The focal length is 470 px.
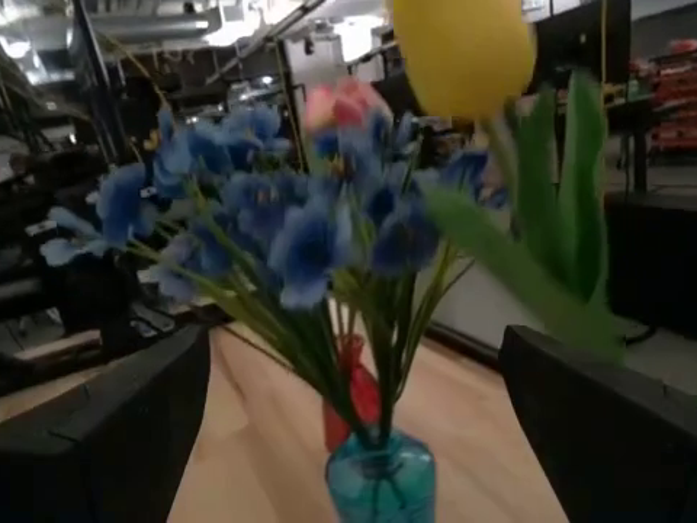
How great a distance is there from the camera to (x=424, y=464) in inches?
11.22

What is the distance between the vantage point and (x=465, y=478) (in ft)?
1.24

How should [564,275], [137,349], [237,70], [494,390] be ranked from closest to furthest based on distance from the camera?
[564,275], [494,390], [137,349], [237,70]

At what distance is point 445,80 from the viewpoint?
6.47 inches

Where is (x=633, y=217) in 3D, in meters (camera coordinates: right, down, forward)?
(1.233, -0.192, 2.124)

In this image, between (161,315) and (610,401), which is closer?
(610,401)

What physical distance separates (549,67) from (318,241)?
3034 millimetres

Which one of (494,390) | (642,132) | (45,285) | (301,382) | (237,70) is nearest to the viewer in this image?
(494,390)

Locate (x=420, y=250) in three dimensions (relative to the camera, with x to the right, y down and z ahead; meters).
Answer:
(0.030, -0.005, 0.204)

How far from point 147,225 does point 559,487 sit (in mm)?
194

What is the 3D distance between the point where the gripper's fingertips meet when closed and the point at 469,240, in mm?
72

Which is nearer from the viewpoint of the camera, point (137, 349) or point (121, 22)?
point (137, 349)

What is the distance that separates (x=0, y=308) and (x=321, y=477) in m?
0.91

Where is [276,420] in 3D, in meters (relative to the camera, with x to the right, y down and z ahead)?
(-0.076, 0.166, 0.488)

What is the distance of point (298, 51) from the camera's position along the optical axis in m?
5.29

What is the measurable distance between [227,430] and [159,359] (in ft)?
1.45

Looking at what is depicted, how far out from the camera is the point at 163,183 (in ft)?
0.69

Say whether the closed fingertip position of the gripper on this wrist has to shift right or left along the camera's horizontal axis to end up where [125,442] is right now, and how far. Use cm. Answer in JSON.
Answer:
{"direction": "left", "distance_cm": 3.6}

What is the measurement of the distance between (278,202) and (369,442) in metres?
0.16

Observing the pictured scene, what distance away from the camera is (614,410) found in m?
0.08

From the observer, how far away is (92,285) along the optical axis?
67.8cm

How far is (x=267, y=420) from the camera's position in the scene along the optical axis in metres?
0.49

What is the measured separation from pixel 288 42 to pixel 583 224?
5.71 meters

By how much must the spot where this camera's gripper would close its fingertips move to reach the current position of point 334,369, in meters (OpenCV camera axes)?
(-0.011, 0.040, 0.148)

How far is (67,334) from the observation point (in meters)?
0.98

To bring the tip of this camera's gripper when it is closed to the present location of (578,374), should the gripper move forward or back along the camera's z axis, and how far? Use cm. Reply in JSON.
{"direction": "back", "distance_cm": 2.5}

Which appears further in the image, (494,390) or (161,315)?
(161,315)
